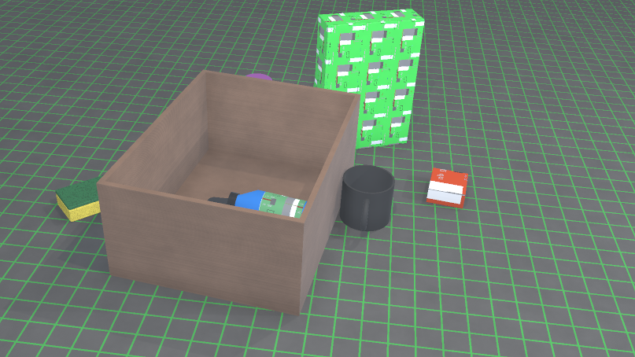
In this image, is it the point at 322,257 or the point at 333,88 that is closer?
the point at 322,257

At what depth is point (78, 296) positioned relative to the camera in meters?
1.01

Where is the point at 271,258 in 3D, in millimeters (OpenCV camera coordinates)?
(-64, 111, 958)

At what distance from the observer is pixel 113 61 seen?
66.80 inches

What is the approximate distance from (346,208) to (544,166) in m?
0.47

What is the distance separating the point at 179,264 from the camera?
3.305ft

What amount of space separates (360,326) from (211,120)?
0.54m

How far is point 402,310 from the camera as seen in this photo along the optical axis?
3.364 ft

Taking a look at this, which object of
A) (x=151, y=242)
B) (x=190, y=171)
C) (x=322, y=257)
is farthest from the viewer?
(x=190, y=171)

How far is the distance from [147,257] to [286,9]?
4.050 ft

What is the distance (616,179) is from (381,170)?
0.51 metres

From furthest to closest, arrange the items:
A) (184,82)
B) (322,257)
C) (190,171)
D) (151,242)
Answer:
(184,82) > (190,171) > (322,257) > (151,242)

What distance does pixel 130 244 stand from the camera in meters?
1.01

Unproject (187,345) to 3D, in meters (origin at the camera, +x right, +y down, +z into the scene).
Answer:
(-0.178, 0.230, 0.946)

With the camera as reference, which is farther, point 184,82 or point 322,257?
point 184,82

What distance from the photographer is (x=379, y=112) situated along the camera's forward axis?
4.516ft

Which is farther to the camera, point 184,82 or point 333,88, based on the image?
point 184,82

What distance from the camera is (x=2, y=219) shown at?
3.789 feet

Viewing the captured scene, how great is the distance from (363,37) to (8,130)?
738 millimetres

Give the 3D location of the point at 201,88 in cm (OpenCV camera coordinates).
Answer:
(-21.4, -16.6, 127.3)

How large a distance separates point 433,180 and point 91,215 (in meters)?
0.61

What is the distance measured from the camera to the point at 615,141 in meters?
1.50

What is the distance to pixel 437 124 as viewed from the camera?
59.68 inches
